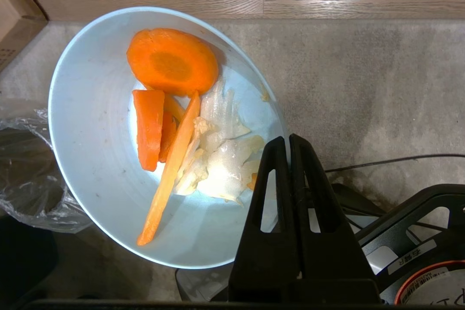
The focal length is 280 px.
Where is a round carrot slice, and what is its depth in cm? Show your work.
Position in the image: (172, 63)
Opposite edges: (128, 47), (217, 75)
Size in the image = √((217 - 128)² + (75 - 47)²) = 93 px
Real size ≈ 4.0 cm
Distance = focal length × real size / size in the image = 280 × 4.0 / 93 = 12.0 cm
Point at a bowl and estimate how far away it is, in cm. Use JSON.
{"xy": [193, 243], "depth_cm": 14.5}
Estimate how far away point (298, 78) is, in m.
0.680
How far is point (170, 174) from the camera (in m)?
0.136
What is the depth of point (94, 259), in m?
0.984
